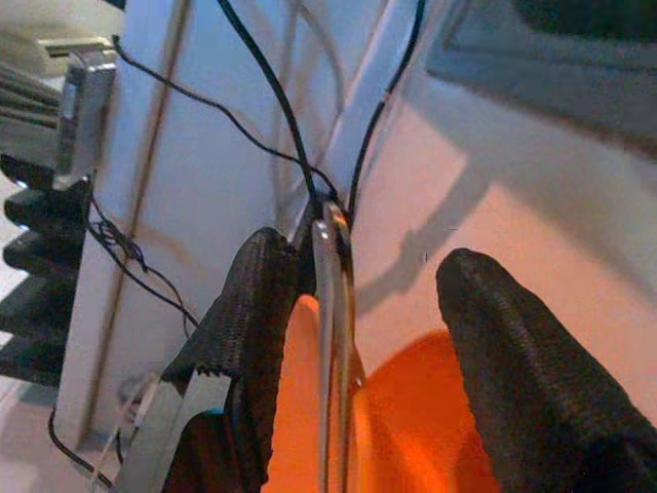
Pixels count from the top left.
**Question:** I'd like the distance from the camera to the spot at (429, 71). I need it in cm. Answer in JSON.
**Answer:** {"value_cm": 29.6}

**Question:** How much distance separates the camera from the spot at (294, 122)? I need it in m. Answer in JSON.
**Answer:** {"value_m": 0.316}

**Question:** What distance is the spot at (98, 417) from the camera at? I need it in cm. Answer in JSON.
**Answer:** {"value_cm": 56.7}

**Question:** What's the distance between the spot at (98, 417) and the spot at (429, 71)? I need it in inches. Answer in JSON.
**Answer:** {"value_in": 23.4}

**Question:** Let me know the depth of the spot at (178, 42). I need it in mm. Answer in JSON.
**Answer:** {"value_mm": 333}

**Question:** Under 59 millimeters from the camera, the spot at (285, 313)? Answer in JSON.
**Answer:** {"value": false}

